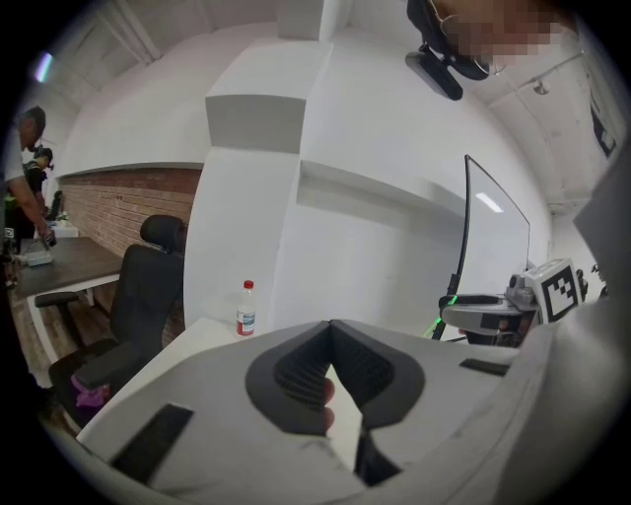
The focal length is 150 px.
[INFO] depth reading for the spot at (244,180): 50 cm
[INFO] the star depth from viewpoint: can't see any star
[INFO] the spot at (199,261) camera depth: 51 cm
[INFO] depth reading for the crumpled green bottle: no crumpled green bottle visible
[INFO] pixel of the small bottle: (246,309)
